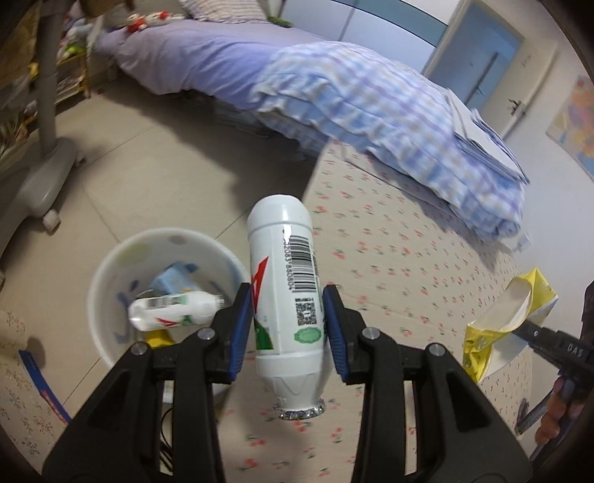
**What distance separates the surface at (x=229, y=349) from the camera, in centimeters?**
It's 7.1 centimeters away.

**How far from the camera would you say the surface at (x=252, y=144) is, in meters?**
0.848 meters, roughly.

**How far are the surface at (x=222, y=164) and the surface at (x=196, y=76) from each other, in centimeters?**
My estimate is 33.2 centimeters.

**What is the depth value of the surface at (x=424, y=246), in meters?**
Around 0.345 meters.

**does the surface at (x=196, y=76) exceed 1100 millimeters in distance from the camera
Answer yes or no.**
no

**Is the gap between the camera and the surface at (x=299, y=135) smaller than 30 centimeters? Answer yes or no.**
no

